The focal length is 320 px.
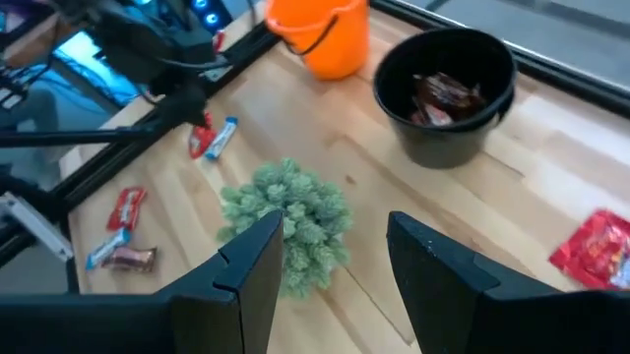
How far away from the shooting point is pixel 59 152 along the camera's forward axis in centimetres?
75.3

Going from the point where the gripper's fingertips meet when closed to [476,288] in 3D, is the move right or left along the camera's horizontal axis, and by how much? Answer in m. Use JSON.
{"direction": "right", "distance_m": 0.020}

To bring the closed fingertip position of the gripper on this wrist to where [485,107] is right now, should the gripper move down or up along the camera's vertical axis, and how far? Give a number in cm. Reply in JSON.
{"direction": "up", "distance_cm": 9.7}

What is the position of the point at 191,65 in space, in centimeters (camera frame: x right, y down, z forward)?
(-16.3, -14.6, 42.5)

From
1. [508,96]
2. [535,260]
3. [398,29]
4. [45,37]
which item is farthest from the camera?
[45,37]

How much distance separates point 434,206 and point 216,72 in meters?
0.50

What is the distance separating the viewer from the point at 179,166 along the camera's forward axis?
1.934ft

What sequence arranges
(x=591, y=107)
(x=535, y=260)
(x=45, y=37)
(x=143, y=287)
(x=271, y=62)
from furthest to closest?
1. (x=45, y=37)
2. (x=271, y=62)
3. (x=143, y=287)
4. (x=591, y=107)
5. (x=535, y=260)

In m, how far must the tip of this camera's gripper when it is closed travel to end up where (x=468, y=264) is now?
0.05

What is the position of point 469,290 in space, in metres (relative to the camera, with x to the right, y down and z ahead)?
(0.030, 0.022, 0.061)

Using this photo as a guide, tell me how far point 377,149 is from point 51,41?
1.53m

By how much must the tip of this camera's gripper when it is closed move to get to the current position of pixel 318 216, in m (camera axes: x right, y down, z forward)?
(-0.006, 0.024, 0.219)

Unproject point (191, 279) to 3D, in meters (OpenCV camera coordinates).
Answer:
(-0.024, 0.021, 0.063)

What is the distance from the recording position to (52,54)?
1.35 meters

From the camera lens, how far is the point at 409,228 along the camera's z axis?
0.09 metres

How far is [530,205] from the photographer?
0.36 meters

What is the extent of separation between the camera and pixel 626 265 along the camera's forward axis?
292mm

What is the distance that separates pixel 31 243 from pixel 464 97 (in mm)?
814

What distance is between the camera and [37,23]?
1.31 metres

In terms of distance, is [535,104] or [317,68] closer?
[535,104]

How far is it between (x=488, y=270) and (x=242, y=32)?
784 millimetres

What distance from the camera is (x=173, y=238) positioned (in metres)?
0.51

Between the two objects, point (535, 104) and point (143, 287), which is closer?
point (535, 104)

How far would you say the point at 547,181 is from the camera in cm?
36.2

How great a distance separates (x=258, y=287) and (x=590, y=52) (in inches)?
70.90

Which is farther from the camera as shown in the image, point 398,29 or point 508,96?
point 398,29

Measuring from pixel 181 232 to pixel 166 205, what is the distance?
0.07m
